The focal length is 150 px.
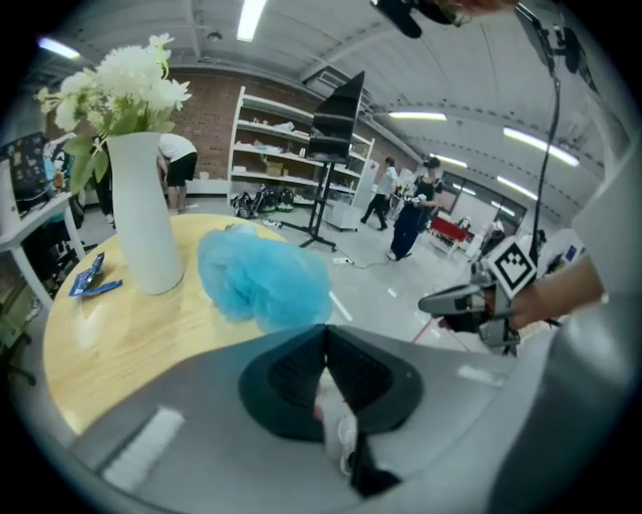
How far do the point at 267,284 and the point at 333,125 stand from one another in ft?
4.95

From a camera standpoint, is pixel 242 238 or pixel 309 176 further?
pixel 309 176

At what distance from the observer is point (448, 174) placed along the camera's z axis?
4.66m

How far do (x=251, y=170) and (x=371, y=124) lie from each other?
10.870 feet

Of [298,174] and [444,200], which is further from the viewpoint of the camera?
[444,200]

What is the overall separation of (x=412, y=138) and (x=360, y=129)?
6.781 ft

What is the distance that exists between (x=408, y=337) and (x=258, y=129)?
3.57 metres

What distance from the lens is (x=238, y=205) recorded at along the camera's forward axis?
1.95 meters

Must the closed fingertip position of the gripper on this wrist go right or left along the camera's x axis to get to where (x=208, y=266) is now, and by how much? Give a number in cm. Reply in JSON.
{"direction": "left", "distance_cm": 15.8}

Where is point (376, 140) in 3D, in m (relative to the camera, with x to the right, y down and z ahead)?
(1.628, -3.291, 3.836)

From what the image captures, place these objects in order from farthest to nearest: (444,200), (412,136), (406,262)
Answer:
(444,200) → (412,136) → (406,262)

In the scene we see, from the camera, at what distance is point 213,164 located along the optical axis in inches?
91.48

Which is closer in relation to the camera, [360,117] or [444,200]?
[360,117]

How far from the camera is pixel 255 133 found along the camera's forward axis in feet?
7.75

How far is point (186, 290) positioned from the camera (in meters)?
0.20

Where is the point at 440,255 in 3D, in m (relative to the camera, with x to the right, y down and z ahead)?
(2.834, 0.153, 3.086)

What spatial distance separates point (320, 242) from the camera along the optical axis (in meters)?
1.92

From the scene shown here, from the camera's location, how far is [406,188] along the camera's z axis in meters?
5.06

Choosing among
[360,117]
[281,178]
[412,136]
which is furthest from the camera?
[412,136]

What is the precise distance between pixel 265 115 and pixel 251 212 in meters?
2.04

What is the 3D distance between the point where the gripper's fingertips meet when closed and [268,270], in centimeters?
9.4

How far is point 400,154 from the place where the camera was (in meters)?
4.62

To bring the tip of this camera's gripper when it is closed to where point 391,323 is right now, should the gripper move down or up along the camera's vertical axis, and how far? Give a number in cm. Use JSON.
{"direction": "down", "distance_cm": 57.6}

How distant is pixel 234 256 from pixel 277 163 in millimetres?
2810

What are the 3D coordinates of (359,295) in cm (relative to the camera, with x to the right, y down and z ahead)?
(34.4, 43.2, 134.8)

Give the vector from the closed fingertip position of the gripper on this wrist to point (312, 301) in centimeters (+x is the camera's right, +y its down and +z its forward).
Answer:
(-2.1, 1.3, 7.4)

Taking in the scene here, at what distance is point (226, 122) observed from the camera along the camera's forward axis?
79.99 inches
